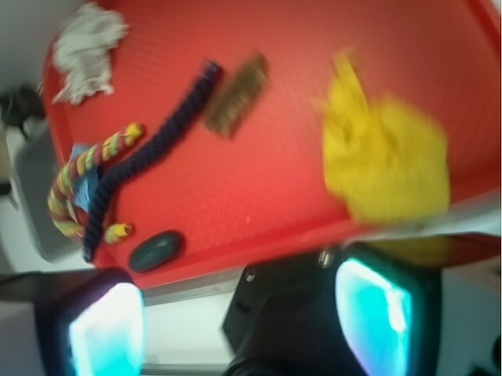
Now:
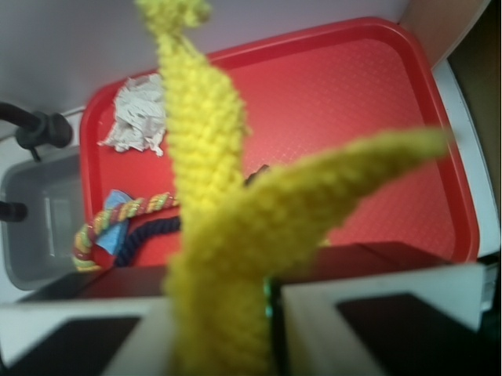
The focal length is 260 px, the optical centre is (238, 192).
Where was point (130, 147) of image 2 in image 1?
[84, 95]
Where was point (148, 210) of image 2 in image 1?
[104, 156]
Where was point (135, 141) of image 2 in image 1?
[82, 85]
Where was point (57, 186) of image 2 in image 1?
[48, 157]
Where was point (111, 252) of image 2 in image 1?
[86, 210]
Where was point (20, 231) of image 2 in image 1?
[33, 207]
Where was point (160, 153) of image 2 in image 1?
[110, 91]
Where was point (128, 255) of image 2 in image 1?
[99, 211]
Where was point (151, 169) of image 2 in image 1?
[107, 112]
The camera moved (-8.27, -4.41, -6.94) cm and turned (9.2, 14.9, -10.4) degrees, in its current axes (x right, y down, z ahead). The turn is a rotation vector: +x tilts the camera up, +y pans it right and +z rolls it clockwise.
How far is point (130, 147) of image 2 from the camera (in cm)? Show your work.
In image 1: (84, 95)
Lens distortion: too large to triangulate
Depth: about 30.2 cm
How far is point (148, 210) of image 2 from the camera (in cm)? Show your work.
In image 1: (104, 156)
Lens distortion: small
Without the rotation = (104, 156) rotated by (-9.2, -14.9, 10.4) degrees = (14, 161)
Disparity in x = 14 - 148 = -134 px
Pixels from centre = 14 - 238 = -224 px
Depth = (focal length * move right - pixels from centre * move ahead) / disparity = (260 * (-8.27) - (-224) * (-6.94)) / (-134) = (-2150.2 - 1554.56) / (-134) = -3704.76 / (-134) = 27.6 cm
